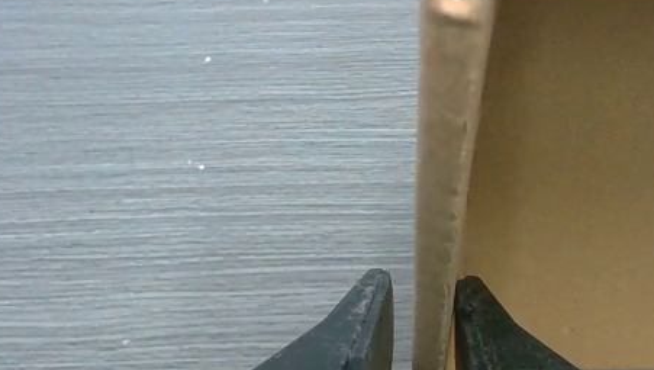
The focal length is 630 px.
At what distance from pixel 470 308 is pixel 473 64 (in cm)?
5.5

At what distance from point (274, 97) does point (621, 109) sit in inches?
7.81

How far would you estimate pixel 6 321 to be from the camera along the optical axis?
0.800ft

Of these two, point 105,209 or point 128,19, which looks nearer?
point 105,209

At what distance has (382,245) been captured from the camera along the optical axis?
24.5 centimetres

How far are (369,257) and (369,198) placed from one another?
0.097 ft

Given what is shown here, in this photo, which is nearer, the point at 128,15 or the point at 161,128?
the point at 161,128

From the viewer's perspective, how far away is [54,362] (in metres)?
0.23

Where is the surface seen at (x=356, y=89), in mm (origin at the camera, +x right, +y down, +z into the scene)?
(15, -46, 305)

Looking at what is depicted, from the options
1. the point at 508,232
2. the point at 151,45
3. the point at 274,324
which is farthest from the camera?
the point at 151,45

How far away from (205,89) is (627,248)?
221 millimetres

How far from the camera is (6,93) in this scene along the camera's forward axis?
12.92 inches

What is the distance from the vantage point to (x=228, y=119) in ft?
0.98

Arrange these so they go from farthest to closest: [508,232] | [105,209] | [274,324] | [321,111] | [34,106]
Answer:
[34,106] → [321,111] → [105,209] → [274,324] → [508,232]

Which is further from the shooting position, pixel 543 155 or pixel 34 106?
pixel 34 106

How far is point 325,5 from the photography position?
35.2 cm

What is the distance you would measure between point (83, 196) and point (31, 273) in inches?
1.51

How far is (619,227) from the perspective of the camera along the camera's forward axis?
14.8 centimetres

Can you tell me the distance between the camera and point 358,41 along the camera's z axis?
1.080 ft

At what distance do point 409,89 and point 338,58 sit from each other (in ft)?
0.14

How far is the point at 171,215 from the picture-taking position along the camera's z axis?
267 mm

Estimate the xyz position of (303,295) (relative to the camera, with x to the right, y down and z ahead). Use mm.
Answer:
(-8, 41, 235)

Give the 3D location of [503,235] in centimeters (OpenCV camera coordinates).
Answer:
(4.5, 1.3, 15.4)
